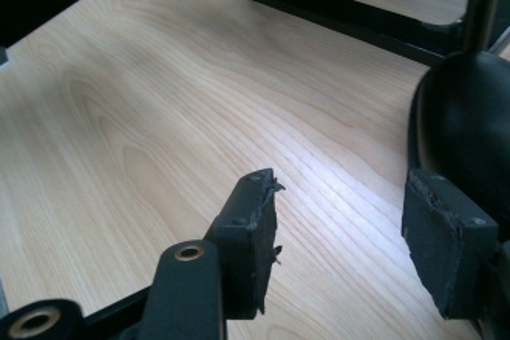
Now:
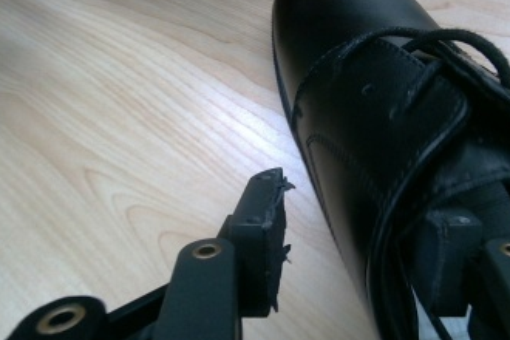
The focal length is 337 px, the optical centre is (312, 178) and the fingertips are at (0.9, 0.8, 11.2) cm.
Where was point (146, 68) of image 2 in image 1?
[266, 142]
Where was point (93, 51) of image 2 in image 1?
[217, 118]
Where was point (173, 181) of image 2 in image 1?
[288, 270]
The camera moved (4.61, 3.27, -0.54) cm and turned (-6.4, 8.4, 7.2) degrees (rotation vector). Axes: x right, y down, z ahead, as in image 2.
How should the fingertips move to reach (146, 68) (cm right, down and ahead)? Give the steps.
Match in image 1: (266, 142)
Lens distortion: small
Corrected for the turn = (266, 142) rotated by (6.4, -8.4, -7.2) degrees = (206, 111)
Shift in x = 206 - 146 = 60 px
Pixels from centre = 206 - 312 = -106 px
Depth = (focal length · move right - pixels from centre · move ahead) / shift = (337 · 4.61 - (-106) · (-0.54)) / 60 = (1553.57 - 57.24) / 60 = 1496.33 / 60 = 24.9 cm
Right of the camera = (x - centre x) · depth / focal length = (146 - 312) · 24.9 / 337 = -12.3 cm
Down from the camera = (y - centre y) · depth / focal length = (68 - 178) · 24.9 / 337 = -8.1 cm
From the fingertips = (right, down, depth) - fingertips = (-12.3, -8.1, 24.9) - (0.9, 0.8, 11.2) = (-13.2, -8.9, 13.7) cm
Is that point where the fingertips would close? no
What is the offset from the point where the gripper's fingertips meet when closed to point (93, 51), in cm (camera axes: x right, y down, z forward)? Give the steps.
Match in image 1: (217, 118)
Lens distortion: small
Corrected for the turn = (217, 118) rotated by (6.4, -8.4, -7.2) degrees = (148, 90)
Shift in x = 148 - 93 = 55 px
Pixels from centre = 148 - 312 = -164 px
Depth = (focal length · move right - pixels from centre · move ahead) / shift = (337 · 4.61 - (-164) · (-0.54)) / 55 = (1553.57 - 88.56) / 55 = 1465.01 / 55 = 26.6 cm
Right of the camera ≈ -17.5 cm
Down from the camera ≈ -10.1 cm
From the fingertips = (right, down, depth) - fingertips = (-17.5, -10.1, 26.6) - (0.9, 0.8, 11.2) = (-18.4, -10.9, 15.4) cm
Is that point where the fingertips would close? no
